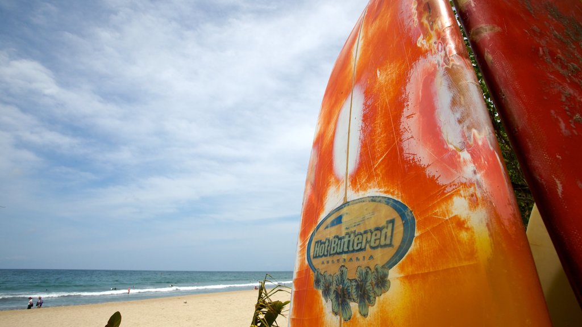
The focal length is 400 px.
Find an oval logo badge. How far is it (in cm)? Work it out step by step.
Location: (358, 251)
Edge pixels: (327, 301), (392, 198)
Span in pixels = √((392 - 327)² + (301 - 198)²) = 122 px
True span ≈ 20.9 cm
Distance = focal length · true span / span in pixels = 400 · 20.9 / 122 = 68.5 cm
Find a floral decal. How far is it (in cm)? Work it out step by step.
Location: (352, 289)
Edge pixels: (315, 288), (389, 284)
Span in pixels = √((389 - 315)² + (288 - 284)²) = 74 px
True span ≈ 12.5 cm
Distance = focal length · true span / span in pixels = 400 · 12.5 / 74 = 67.6 cm
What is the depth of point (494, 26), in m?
0.628
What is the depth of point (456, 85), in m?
0.624
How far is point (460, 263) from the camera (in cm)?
52.7
